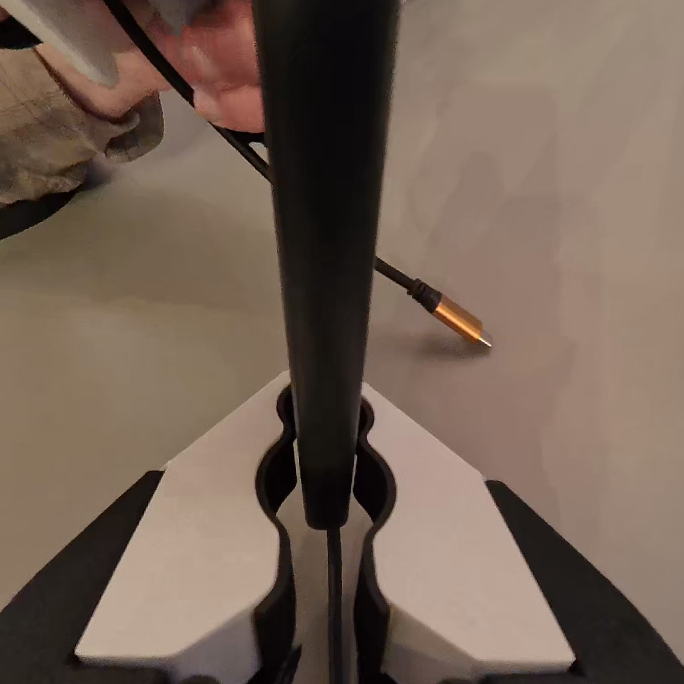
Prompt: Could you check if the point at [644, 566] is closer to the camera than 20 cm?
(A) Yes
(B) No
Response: (A)

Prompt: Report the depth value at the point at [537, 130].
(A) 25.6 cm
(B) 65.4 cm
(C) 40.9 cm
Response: (A)

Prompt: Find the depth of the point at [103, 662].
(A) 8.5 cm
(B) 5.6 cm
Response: (B)

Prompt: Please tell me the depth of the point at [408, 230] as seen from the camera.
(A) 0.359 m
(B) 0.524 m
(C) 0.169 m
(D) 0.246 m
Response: (D)

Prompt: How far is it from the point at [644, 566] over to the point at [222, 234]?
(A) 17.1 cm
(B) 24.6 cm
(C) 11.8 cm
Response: (B)

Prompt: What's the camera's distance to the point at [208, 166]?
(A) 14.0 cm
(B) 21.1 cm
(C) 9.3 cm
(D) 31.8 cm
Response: (D)

